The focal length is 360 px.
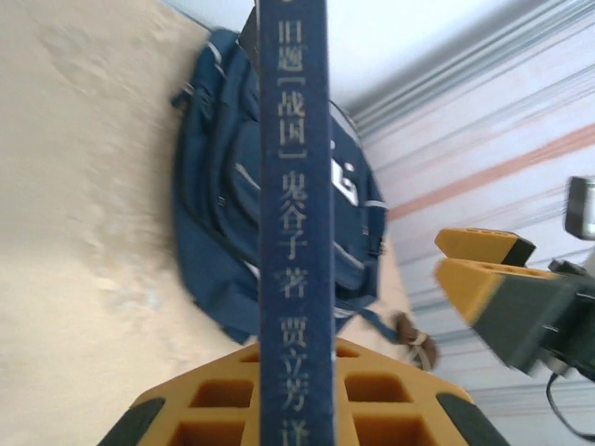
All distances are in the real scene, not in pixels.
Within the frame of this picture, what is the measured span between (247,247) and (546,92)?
0.69 m

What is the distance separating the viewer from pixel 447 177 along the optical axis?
2.624 feet

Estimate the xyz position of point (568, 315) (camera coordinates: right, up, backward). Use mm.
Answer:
(154, -53, -201)

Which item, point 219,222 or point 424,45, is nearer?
point 219,222

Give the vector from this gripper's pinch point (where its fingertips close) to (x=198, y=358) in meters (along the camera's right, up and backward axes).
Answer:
(-0.091, -0.095, -0.246)

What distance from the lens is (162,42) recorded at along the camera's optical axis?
0.46m

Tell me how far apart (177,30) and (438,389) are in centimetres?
54.7

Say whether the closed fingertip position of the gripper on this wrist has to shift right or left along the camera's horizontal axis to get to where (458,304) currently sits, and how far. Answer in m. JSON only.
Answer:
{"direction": "right", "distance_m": 0.100}

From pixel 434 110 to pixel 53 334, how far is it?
2.729 feet

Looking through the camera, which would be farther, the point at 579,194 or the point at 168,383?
the point at 579,194

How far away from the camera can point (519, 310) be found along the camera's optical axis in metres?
0.20

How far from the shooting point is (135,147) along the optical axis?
37.0 cm

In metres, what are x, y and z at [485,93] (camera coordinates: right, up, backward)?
(0.411, 0.272, -0.768)

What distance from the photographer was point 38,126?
0.994 ft

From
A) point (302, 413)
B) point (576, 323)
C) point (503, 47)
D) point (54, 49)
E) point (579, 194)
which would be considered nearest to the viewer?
point (302, 413)

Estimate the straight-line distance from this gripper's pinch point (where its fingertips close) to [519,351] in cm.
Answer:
17.4

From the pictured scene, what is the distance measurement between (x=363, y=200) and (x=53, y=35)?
1.529ft

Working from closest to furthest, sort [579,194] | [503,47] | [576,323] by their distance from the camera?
[576,323] → [579,194] → [503,47]

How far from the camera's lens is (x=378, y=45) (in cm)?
77.7

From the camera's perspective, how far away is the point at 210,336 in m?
0.36

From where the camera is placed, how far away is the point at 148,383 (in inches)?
11.73

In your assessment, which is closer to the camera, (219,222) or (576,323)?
(576,323)

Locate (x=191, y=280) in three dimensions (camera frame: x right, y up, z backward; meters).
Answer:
(-0.097, -0.056, -0.342)

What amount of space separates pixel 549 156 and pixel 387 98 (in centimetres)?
38.2

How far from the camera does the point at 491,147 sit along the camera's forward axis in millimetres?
751

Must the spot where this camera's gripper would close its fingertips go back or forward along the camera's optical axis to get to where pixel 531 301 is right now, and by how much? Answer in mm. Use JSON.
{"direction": "forward", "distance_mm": 105}

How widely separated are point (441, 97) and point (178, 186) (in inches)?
27.69
